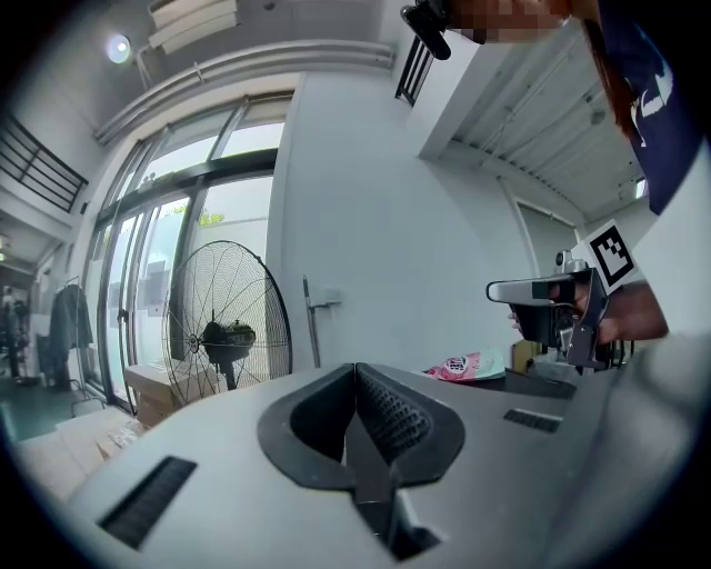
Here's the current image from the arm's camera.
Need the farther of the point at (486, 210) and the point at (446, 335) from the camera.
the point at (486, 210)
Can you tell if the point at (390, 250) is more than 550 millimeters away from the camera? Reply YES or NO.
YES
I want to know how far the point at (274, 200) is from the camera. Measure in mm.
1001 millimeters
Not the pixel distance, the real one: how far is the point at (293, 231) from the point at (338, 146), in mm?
902 millimeters
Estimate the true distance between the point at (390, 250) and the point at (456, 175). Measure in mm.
1198 millimeters
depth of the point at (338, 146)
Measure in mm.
1201 millimeters
